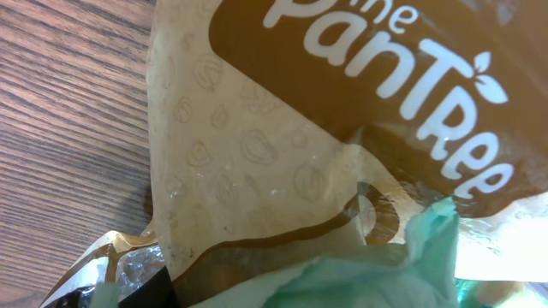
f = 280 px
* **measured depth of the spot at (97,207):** 129 millimeters
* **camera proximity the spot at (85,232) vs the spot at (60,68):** the spot at (60,68)
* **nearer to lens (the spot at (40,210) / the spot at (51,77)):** the spot at (51,77)
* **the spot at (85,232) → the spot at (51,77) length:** 73 millimeters
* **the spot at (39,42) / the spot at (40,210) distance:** 77 millimeters
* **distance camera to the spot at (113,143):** 118 millimeters
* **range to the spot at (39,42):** 103 millimeters
